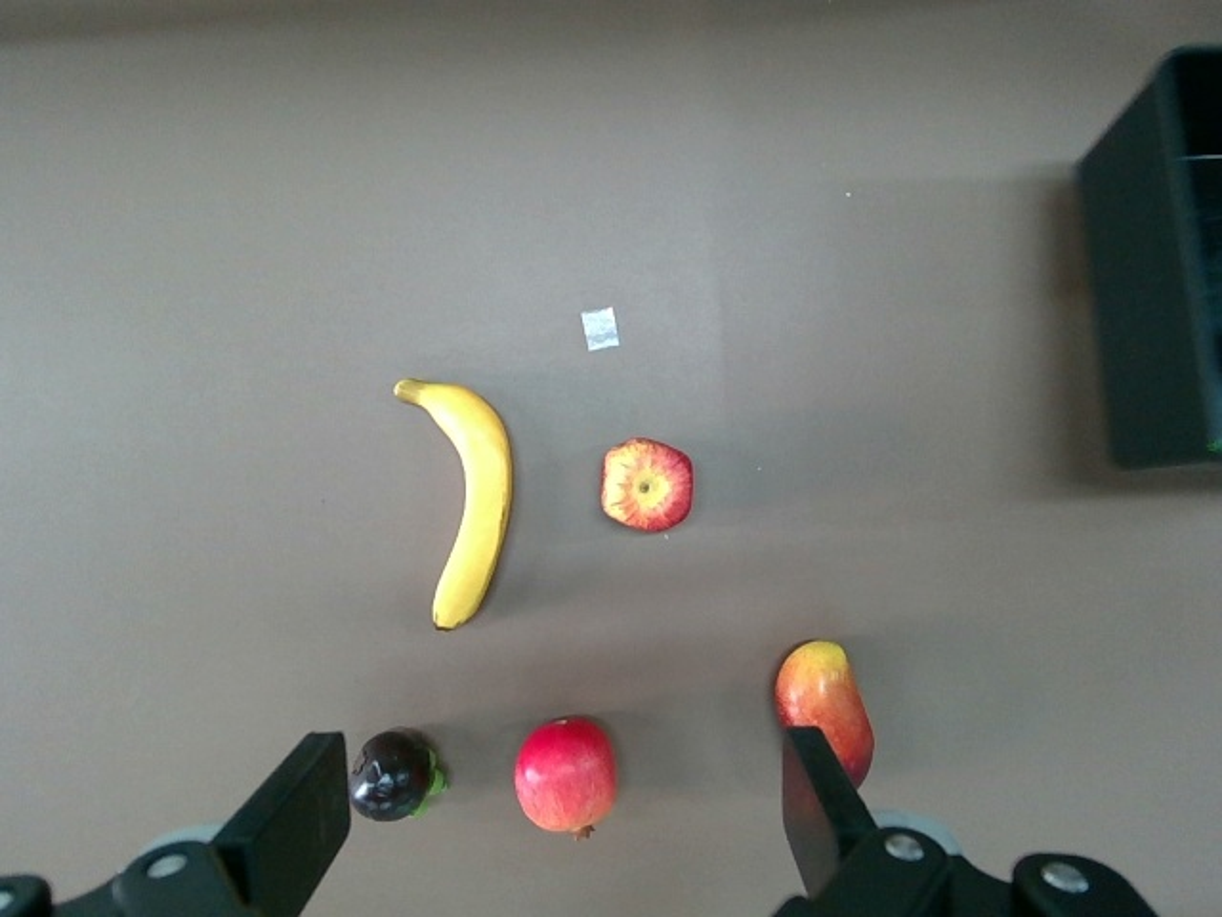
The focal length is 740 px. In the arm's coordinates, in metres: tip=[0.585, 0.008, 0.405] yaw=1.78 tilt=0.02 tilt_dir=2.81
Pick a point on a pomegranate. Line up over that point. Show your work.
Pomegranate: pixel (566, 759)
Spot straight below the gripper: (599, 508)
Gap right in the image ≈ -0.027 m
Gap up in the image ≈ -0.171 m
Image right, in the arm's axes = (cos(yaw), sin(yaw)) = (cos(1.78), sin(1.78)) = (-0.208, 0.978)
Image up, in the arm's axes = (-sin(yaw), cos(yaw)) = (-0.978, -0.208)
Move = gap right × image right + gap up × image up = -0.027 × (-0.208, 0.978) + (-0.171) × (-0.978, -0.208) = (0.173, 0.009) m
Target = tip + move = (0.585, 0.008) + (0.173, 0.009) = (0.758, 0.017) m
Distance to move = √(0.173² + 0.009²) = 0.173 m
Already lined up (within 0.02 m)? 0.173 ≥ 0.02, so no
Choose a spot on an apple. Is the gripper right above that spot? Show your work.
Apple: pixel (646, 472)
Spot straight below the gripper: (599, 508)
Gap right in the image ≈ 0.034 m
Gap up in the image ≈ 0.032 m
Image right, in the arm's axes = (cos(yaw), sin(yaw)) = (cos(1.78), sin(1.78)) = (-0.208, 0.978)
Image up, in the arm's axes = (-sin(yaw), cos(yaw)) = (-0.978, -0.208)
Move = gap right × image right + gap up × image up = 0.034 × (-0.208, 0.978) + 0.032 × (-0.978, -0.208) = (-0.038, 0.027) m
Target = tip + move = (0.585, 0.008) + (-0.038, 0.027) = (0.547, 0.035) m
Distance to move = √((-0.038)² + 0.027²) = 0.047 m
Lined up (within 0.02 m)? 0.047 ≥ 0.02, so no
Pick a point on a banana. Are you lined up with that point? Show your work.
Banana: pixel (461, 411)
Spot straight below the gripper: (599, 508)
Gap right in the image ≈ -0.099 m
Gap up in the image ≈ 0.077 m
Image right, in the arm's axes = (cos(yaw), sin(yaw)) = (cos(1.78), sin(1.78)) = (-0.208, 0.978)
Image up, in the arm's axes = (-sin(yaw), cos(yaw)) = (-0.978, -0.208)
Move = gap right × image right + gap up × image up = -0.099 × (-0.208, 0.978) + 0.077 × (-0.978, -0.208) = (-0.055, -0.113) m
Target = tip + move = (0.585, 0.008) + (-0.055, -0.113) = (0.530, -0.105) m
Distance to move = √((-0.055)² + (-0.113)²) = 0.126 m
Lined up (within 0.02 m)? 0.126 ≥ 0.02, so no
